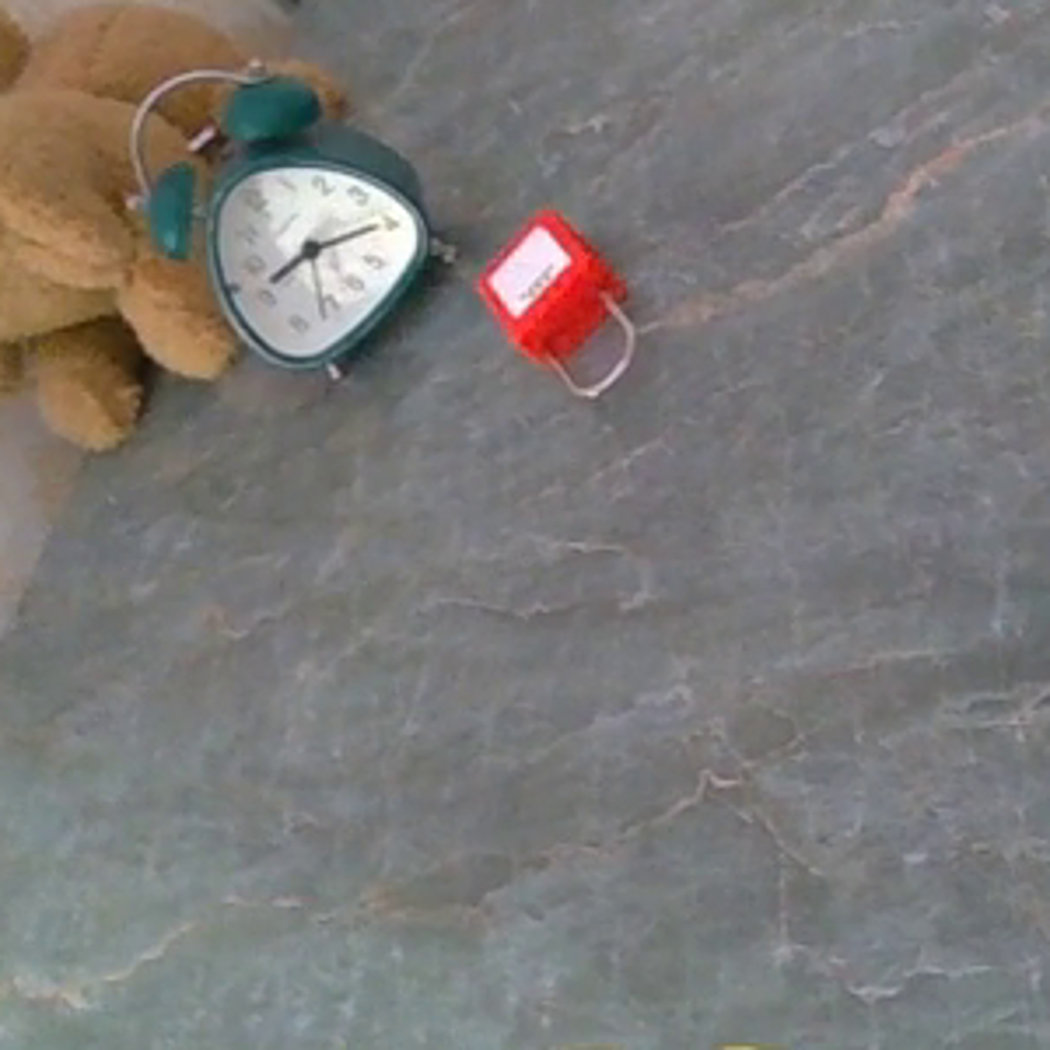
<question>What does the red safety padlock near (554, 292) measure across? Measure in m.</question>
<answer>0.039</answer>
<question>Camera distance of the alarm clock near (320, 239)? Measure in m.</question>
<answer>0.515</answer>
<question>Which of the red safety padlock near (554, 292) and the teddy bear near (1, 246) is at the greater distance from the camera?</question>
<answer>teddy bear</answer>
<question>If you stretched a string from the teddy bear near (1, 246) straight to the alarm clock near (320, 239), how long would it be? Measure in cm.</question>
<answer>15.3</answer>
